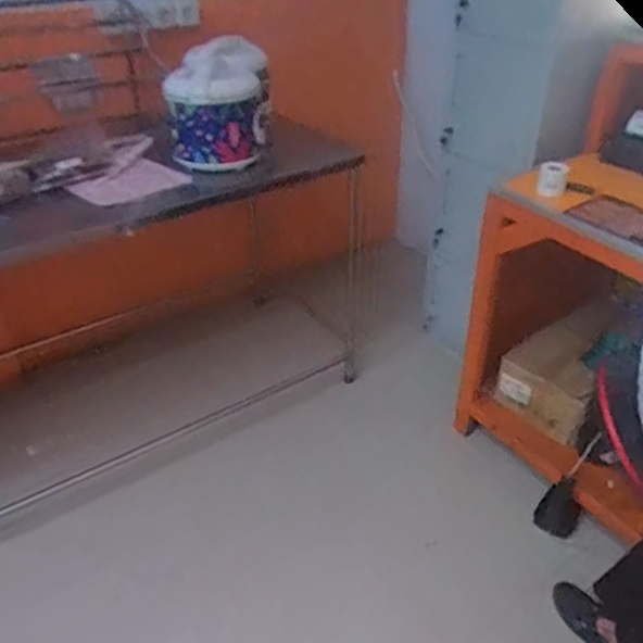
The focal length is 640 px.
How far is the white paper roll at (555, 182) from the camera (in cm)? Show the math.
Opposite edges: (552, 161), (552, 198)
True size ≈ 9.8 cm
Size in the image = 198 − 161 = 37 px
Distance from the camera = focal length × true size / size in the image = 640 × 9.8 / 37 = 169.5 cm
